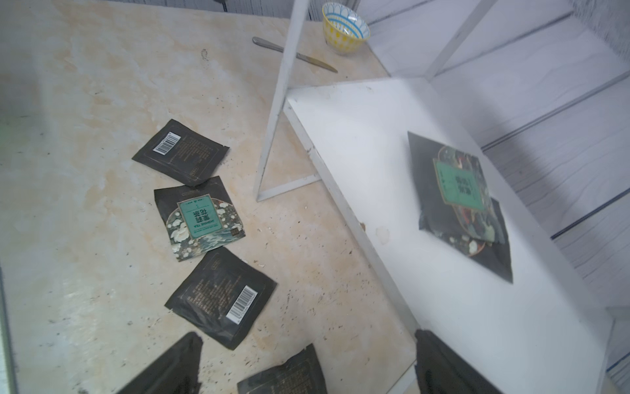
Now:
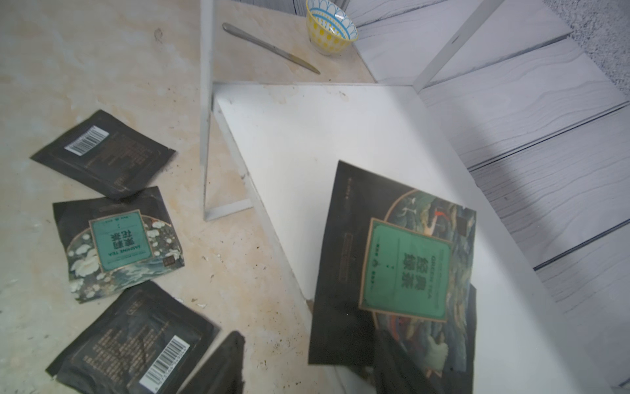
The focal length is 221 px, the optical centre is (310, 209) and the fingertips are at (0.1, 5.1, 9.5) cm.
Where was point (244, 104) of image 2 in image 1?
[305, 102]
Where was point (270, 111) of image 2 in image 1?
[320, 105]
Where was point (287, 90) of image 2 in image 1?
[329, 89]
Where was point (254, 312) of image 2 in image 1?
[301, 271]
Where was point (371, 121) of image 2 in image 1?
[392, 107]
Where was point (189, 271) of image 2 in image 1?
[249, 240]
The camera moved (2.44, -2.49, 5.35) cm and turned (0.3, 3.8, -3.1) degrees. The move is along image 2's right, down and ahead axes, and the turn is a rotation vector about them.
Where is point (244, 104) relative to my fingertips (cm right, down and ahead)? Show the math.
Match in image 1: (305, 102)
Lens distortion: small
Without the rotation = (305, 102) rotated by (-0.3, -3.8, 3.1) degrees = (296, 103)
Parallax in x = 296 - 244 = 52 px
Pixels from centre = 296 - 310 = -14 px
Depth = (focal length × move right - pixels from centre × move ahead) / parallax = (221 × 2.44 - (-14) × 5.35) / 52 = (539.24 - (-74.9)) / 52 = 614.14 / 52 = 11.8 cm
Right of the camera ≈ -3.5 cm
Down from the camera ≈ -5.2 cm
From the fingertips = (right, down, depth) - fingertips = (-3.5, -5.2, 11.8) - (0.1, 5.1, 9.5) = (-3.6, -10.3, 2.3) cm
Between the fingers? no
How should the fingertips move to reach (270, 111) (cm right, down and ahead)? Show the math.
Match in image 1: (320, 105)
Lens distortion: small
Without the rotation = (320, 105) rotated by (-0.3, -3.8, 3.1) degrees = (311, 107)
Parallax in x = 311 - 270 = 41 px
Pixels from centre = 311 - 310 = 1 px
Depth = (focal length × move right - pixels from centre × move ahead) / parallax = (221 × 2.44 - 1 × 5.35) / 41 = (539.24 - 5.35) / 41 = 533.89 / 41 = 13.0 cm
Right of the camera ≈ -2.4 cm
Down from the camera ≈ -5.4 cm
From the fingertips = (right, down, depth) - fingertips = (-2.4, -5.4, 13.0) - (0.1, 5.1, 9.5) = (-2.5, -10.5, 3.5) cm
Between the fingers? no
